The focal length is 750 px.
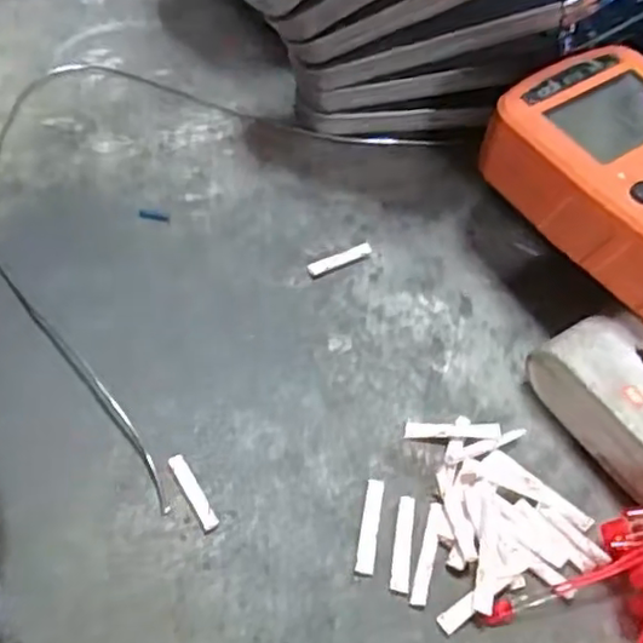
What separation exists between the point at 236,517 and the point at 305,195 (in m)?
0.133

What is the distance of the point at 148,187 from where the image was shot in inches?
11.66

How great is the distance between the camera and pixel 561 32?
0.906ft

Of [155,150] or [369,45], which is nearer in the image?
[369,45]

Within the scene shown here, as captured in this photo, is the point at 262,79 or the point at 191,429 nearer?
the point at 191,429

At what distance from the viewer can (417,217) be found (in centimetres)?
30.3

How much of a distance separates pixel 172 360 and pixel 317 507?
0.230 ft

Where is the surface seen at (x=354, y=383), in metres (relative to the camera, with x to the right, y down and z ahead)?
(0.011, 0.021, 0.259)

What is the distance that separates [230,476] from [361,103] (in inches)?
6.22

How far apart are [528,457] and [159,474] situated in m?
0.121

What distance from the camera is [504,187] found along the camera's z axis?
10.35 inches

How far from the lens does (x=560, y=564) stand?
0.754 feet

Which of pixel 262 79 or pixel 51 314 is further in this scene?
pixel 262 79

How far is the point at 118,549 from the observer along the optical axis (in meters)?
0.223

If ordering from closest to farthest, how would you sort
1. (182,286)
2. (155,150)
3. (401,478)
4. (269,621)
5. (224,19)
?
(269,621)
(401,478)
(182,286)
(155,150)
(224,19)

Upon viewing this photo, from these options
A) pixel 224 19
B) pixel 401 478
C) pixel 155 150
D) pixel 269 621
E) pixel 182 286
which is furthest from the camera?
pixel 224 19

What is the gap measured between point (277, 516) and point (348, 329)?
0.072m

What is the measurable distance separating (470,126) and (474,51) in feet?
0.124

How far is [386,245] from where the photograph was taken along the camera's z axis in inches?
11.54

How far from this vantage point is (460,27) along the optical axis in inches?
10.66

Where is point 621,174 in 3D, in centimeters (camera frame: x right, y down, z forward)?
(9.4, -4.6, 23.7)

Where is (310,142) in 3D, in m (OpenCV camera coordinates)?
(-0.005, -0.075, 0.314)

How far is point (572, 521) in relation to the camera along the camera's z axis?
23.9cm
